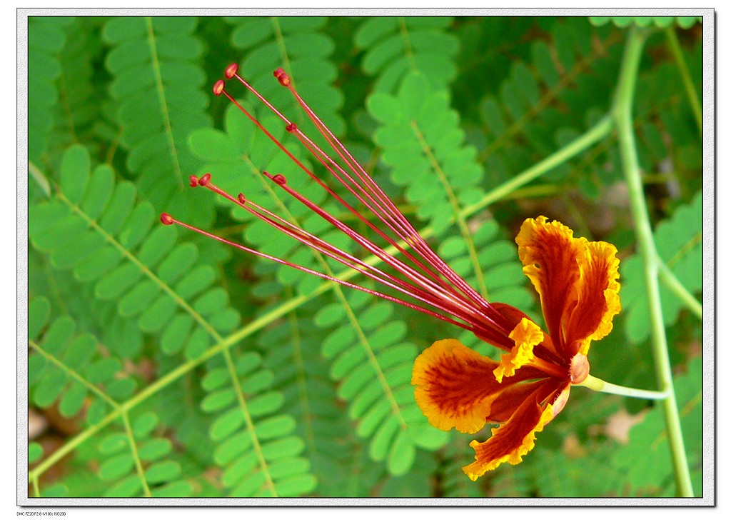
Q1. From the viewpoint of this shot, is the point at <119, 340> under 36 cm away? Answer yes or no.
A1. yes

Q2. What's the range from the camera to the point at <91, 174>?
A2. 19.6 cm

Q3. What's the depth of the yellow-green stem at pixel <649, 253> in this frame?
A3. 20.4 cm

Q4. At what distance from the camera does the thin green branch at pixel <323, 288> appear?
A4. 20.2 cm

Q5. Quick one: depth of the red and yellow flower at pixel <452, 298>?
A5. 17.4 cm

Q6. What is the depth value of the point at <548, 351>?
A6. 16.9 cm

Q7. What is the depth value of the point at <527, 246>?
A7. 17.6 cm

